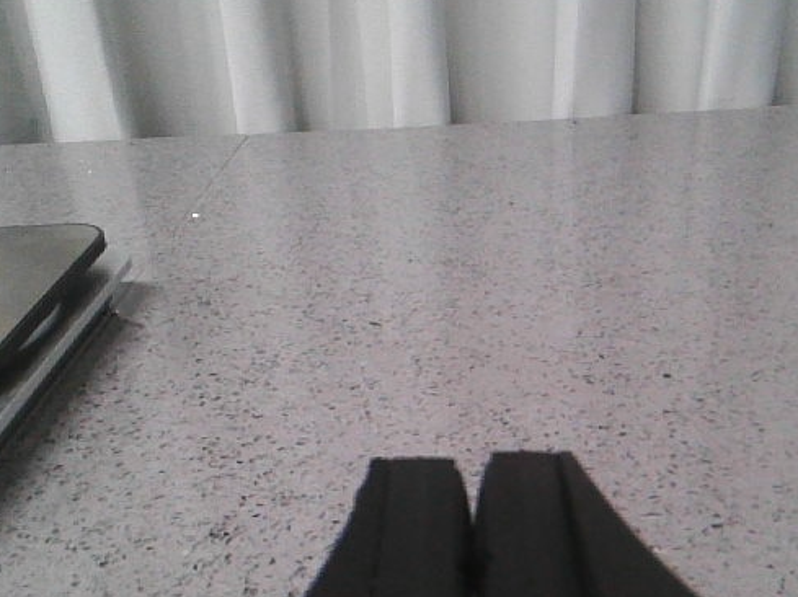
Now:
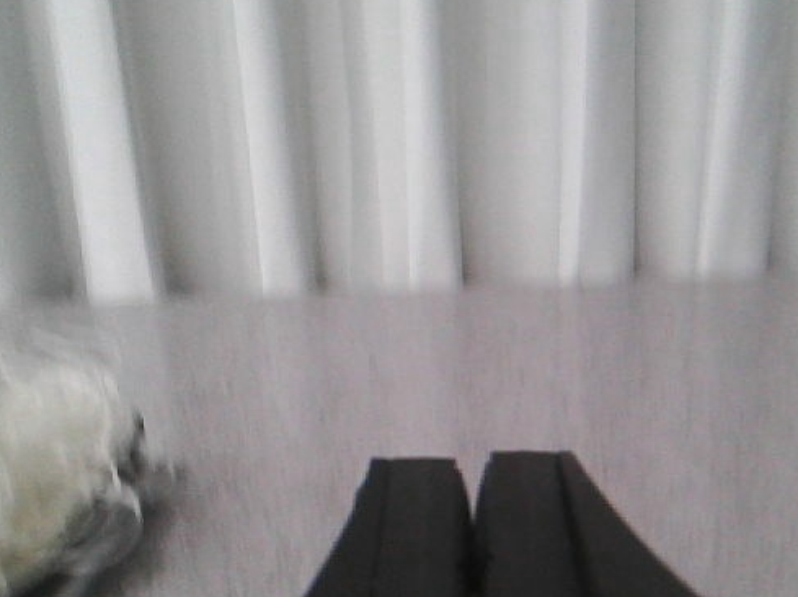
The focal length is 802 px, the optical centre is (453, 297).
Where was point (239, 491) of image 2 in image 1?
[211, 306]
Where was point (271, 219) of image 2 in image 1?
[242, 44]
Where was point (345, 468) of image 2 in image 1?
[323, 283]
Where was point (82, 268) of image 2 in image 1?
[42, 101]
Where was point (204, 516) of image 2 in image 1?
[175, 328]
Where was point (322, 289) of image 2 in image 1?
[300, 124]
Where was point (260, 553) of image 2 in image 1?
[234, 361]
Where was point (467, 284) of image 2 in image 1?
[455, 119]
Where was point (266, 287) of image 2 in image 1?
[241, 121]
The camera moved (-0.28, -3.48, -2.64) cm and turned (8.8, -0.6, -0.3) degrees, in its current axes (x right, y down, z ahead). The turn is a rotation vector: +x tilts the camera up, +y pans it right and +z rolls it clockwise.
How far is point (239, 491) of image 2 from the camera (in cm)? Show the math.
Match in image 1: (211, 306)
Lens distortion: small
Without the rotation = (211, 306) rotated by (-8.8, 0.6, 0.3) degrees = (217, 429)
Shift in y = 429 − 491 = -62 px
Pixels from centre = 429 − 297 = 132 px
Depth = (focal length × move down − pixels from centre × move ahead) / shift = (802 × (-3.48) − 132 × (-2.64)) / (-62) = (-2790.96 − (-348.48)) / (-62) = -2442.48 / (-62) = 39.4 cm
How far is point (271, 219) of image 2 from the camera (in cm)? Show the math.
Match in image 1: (242, 44)
Lens distortion: small
Without the rotation = (242, 44) rotated by (-8.8, 0.6, 0.3) degrees = (259, 174)
Shift in y = 174 − 219 = -45 px
Pixels from centre = 174 − 297 = -123 px
Depth = (focal length × move down − pixels from centre × move ahead) / shift = (802 × (-3.48) − (-123) × (-2.64)) / (-45) = (-2790.96 − 324.72) / (-45) = -3115.68 / (-45) = 69.2 cm
